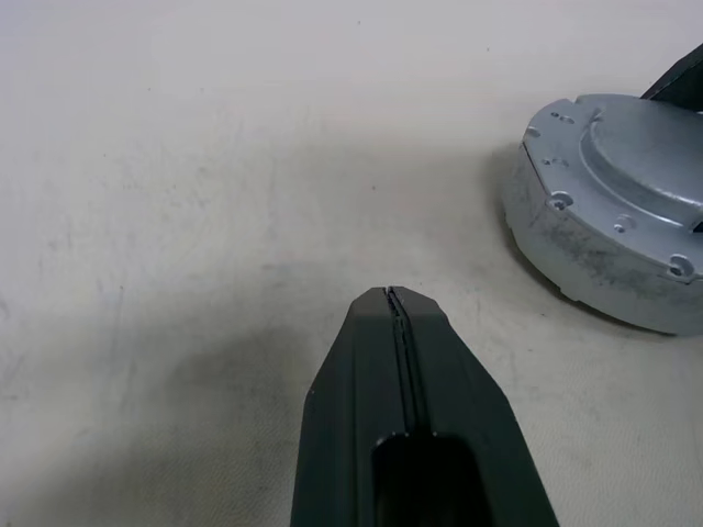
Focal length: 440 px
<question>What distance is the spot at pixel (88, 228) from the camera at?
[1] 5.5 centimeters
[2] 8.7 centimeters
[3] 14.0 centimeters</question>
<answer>[3] 14.0 centimeters</answer>
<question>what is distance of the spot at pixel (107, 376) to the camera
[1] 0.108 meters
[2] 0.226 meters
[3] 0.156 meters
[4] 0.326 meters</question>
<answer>[1] 0.108 meters</answer>
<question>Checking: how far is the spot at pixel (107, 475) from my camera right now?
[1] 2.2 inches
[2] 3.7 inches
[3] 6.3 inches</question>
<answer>[2] 3.7 inches</answer>
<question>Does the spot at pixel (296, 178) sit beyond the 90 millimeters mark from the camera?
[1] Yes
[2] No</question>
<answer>[1] Yes</answer>
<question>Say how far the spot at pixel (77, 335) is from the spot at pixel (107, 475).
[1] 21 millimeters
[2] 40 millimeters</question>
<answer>[2] 40 millimeters</answer>
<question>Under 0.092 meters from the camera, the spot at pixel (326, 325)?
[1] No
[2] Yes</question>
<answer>[1] No</answer>
